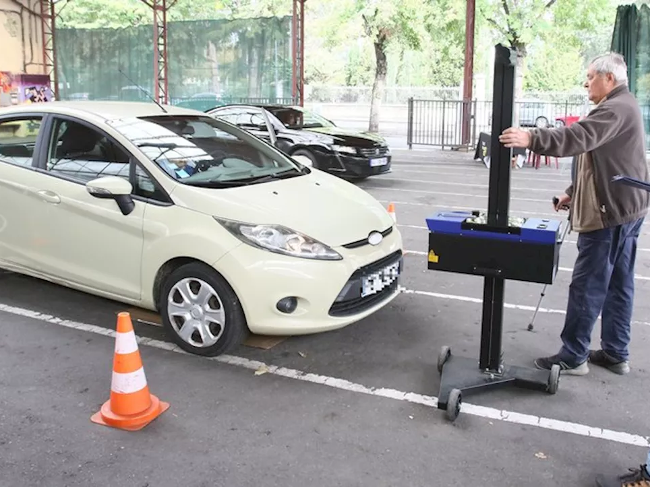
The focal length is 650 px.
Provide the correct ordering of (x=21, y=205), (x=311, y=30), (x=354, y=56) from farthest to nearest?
1. (x=354, y=56)
2. (x=311, y=30)
3. (x=21, y=205)

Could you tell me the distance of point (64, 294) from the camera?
18.2ft

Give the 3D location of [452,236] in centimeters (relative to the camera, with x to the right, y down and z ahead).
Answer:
(68, -4, 339)

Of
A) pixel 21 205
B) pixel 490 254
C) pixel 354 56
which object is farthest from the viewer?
pixel 354 56

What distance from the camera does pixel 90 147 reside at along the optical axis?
475 centimetres

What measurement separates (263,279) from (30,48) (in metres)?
26.0

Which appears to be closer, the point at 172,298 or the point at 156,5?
the point at 172,298

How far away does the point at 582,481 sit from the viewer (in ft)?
9.51

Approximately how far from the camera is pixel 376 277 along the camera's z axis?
14.1ft

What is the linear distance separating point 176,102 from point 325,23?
26.9 ft

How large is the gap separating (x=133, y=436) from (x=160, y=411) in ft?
0.78

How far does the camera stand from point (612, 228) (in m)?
3.63

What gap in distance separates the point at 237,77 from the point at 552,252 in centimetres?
1881

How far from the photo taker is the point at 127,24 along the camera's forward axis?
30.3 m

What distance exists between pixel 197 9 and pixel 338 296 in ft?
95.2

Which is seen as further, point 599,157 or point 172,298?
point 172,298

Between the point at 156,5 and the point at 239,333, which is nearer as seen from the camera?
the point at 239,333

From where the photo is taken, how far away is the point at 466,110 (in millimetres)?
17706

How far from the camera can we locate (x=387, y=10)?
23.6 meters

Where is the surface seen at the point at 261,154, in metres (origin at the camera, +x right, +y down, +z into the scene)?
(-0.51, -0.72, 5.27)

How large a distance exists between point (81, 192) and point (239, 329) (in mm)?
1575

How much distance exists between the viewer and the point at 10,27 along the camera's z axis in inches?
991

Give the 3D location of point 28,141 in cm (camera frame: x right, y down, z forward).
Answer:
(-230, -79, 517)
